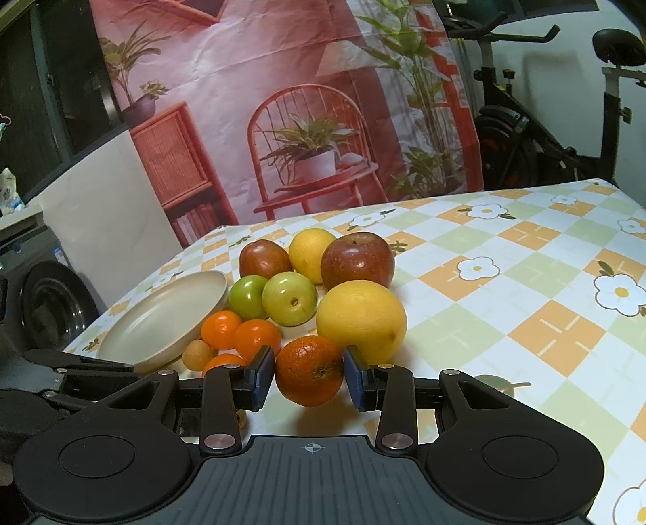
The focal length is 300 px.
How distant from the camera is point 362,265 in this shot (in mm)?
228

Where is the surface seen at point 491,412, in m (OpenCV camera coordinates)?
(0.046, 0.033, 0.061)

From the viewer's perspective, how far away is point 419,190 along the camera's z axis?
1080 mm

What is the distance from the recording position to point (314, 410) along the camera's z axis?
181mm

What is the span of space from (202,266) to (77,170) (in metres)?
1.075

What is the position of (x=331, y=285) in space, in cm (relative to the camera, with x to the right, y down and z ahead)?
(1.8, 0.3, 25.0)

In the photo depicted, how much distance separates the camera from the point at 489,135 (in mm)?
1009

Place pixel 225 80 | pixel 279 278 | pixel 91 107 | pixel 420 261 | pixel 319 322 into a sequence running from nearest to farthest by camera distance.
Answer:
pixel 319 322, pixel 279 278, pixel 420 261, pixel 225 80, pixel 91 107

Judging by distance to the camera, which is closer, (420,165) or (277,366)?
(277,366)

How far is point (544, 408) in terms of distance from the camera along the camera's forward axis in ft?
0.373

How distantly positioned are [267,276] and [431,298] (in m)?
0.162

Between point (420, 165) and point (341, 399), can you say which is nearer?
point (341, 399)

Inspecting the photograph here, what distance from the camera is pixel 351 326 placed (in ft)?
0.567

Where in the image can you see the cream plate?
[161, 323]

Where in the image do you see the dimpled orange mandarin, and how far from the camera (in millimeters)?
(309, 371), 136 millimeters

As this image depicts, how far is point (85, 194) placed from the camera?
1.038 meters

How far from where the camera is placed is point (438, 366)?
6.85 inches

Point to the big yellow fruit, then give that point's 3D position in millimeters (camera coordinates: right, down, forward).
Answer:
[361, 320], at (30, 22, 172)

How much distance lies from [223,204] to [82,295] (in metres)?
0.818

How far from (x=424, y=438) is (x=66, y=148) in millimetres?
1708
